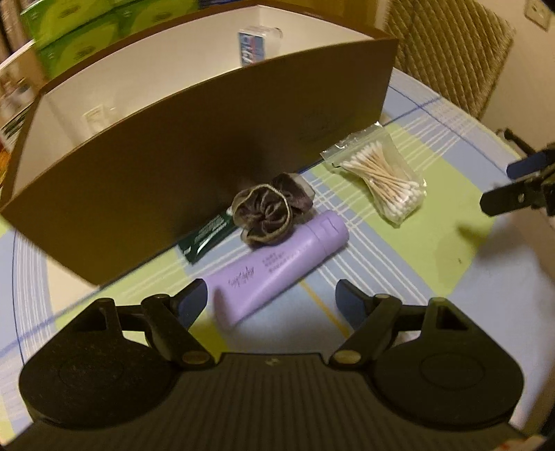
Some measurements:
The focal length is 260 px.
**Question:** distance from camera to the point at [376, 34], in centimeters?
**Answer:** 19.4 centimeters

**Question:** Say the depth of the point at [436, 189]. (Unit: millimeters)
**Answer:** 233 millimeters

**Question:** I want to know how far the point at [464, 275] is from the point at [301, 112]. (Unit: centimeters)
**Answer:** 19.8 centimeters

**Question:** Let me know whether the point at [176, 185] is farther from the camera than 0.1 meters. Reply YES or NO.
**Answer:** YES

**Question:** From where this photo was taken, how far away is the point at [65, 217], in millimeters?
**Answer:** 123 millimeters

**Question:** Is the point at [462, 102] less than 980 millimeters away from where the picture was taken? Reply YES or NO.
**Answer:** YES

